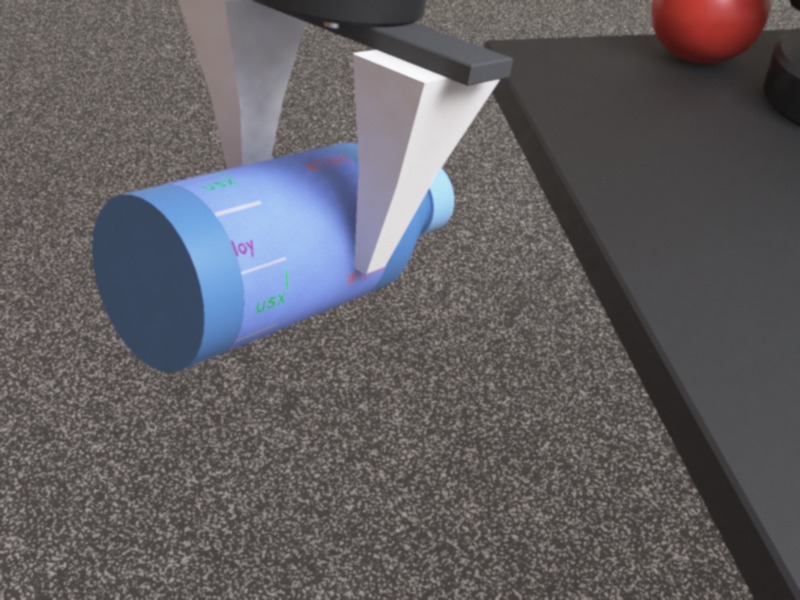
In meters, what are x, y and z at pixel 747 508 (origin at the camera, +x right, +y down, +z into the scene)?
(0.132, 0.079, 0.352)

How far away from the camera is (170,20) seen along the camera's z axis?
10.817ft

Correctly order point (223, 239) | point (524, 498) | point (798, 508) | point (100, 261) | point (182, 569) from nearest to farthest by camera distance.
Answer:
point (223, 239), point (100, 261), point (798, 508), point (182, 569), point (524, 498)

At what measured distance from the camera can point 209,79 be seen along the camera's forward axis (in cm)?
32.6

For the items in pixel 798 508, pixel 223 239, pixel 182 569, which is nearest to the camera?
pixel 223 239

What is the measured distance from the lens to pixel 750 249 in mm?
491

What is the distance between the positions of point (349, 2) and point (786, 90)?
43.6cm

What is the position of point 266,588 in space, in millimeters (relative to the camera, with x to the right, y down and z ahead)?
(-204, 442, 1421)

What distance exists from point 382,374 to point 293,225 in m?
1.533

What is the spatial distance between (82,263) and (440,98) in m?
1.971

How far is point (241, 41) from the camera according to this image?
0.310 m

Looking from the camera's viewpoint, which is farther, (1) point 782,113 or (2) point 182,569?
(2) point 182,569

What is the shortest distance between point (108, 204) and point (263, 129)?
72 mm

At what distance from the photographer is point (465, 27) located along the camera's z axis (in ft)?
10.816

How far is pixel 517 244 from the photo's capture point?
2193mm

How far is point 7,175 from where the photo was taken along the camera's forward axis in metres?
2.405

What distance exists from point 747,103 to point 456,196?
1736 mm

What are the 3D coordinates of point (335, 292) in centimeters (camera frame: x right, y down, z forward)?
(-2.2, -0.3, 31.5)

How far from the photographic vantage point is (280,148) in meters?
2.551

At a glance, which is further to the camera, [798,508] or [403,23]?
[798,508]

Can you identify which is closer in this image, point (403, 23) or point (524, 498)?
point (403, 23)

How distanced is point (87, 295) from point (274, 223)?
1.828 m

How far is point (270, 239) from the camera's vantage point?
0.286 m
